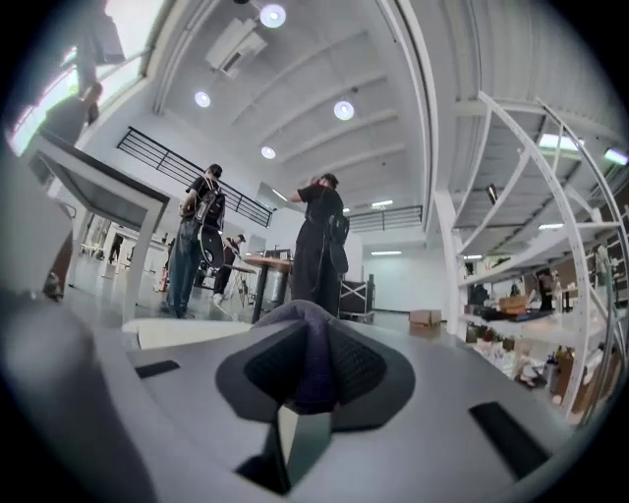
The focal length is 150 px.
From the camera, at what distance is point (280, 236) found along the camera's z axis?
546.3 cm

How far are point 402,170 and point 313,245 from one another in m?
6.318

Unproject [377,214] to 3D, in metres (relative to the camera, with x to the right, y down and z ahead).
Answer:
(2.564, -1.333, 5.727)

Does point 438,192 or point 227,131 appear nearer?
point 438,192

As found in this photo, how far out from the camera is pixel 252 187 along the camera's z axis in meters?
5.894

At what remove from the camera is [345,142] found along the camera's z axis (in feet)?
16.007

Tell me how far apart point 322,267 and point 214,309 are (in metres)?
1.789

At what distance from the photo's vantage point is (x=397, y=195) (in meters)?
6.593

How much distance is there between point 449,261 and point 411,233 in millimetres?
2867

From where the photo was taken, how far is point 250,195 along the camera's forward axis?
578.9cm

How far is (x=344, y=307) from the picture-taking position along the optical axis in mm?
2564

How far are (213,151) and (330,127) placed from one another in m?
4.557

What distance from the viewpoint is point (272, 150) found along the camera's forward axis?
464.8cm

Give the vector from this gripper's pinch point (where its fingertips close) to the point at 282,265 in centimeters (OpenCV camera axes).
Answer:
(-32.7, 13.7, 137.4)

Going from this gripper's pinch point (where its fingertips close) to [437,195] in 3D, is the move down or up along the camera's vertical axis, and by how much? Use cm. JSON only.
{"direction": "up", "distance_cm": 96.7}

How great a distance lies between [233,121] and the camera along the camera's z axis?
4.120 m

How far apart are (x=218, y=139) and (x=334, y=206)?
656.8cm

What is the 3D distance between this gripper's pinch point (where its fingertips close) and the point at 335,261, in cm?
109.1

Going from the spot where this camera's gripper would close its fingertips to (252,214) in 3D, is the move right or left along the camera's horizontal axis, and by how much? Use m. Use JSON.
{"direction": "left", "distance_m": 2.607}

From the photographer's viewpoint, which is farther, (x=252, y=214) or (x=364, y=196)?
(x=364, y=196)

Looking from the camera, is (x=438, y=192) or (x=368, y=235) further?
(x=368, y=235)

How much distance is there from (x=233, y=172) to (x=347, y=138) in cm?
463.2

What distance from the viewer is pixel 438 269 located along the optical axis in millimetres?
4327

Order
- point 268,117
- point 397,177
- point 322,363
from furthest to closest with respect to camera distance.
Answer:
point 397,177 → point 268,117 → point 322,363

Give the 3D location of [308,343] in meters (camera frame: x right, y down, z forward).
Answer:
(-0.005, 0.070, 0.096)

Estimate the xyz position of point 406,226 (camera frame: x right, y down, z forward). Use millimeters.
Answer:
(3219, -732, 4728)

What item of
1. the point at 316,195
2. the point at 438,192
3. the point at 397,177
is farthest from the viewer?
the point at 397,177
